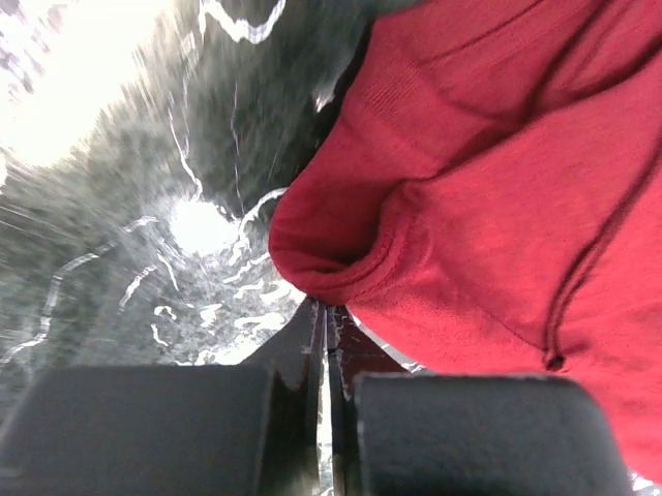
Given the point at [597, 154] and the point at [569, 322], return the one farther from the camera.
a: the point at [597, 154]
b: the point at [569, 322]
b: the point at [569, 322]
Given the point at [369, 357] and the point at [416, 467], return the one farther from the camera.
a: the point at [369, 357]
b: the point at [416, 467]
a: the point at [369, 357]
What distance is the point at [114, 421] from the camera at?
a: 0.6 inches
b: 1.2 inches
b: 1.2 inches
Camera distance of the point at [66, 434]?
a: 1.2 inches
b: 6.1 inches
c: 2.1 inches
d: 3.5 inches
a: 1.2 inches
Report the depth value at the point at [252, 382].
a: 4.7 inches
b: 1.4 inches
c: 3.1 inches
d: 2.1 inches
b: 1.4 inches
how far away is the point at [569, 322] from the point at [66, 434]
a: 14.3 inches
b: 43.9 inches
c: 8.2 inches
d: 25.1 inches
c: 8.2 inches
